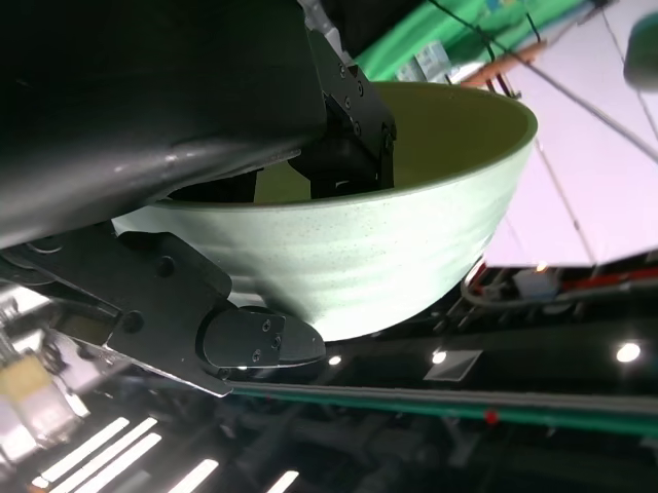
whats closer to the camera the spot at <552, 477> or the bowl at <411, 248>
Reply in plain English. It's the bowl at <411, 248>.
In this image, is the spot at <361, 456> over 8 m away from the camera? no
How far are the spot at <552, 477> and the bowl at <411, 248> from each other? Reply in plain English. The distance is about 3.29 m.
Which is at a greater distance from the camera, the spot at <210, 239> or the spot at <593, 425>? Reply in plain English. That's the spot at <593, 425>.
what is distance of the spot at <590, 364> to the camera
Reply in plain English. Somewhere near 2.94 m.
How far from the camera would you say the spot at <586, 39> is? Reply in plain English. Depth: 1.40 m.
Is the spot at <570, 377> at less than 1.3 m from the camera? no
